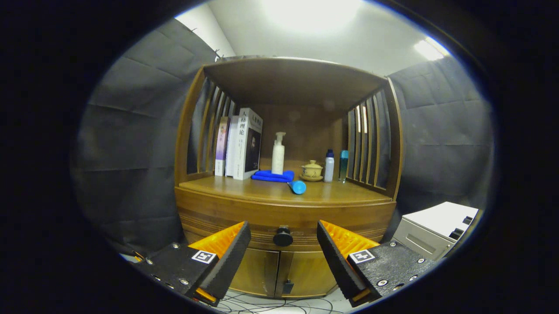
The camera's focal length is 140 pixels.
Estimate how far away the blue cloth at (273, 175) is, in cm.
45.9
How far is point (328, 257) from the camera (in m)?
0.090
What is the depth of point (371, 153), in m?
0.417
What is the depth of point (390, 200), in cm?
26.4
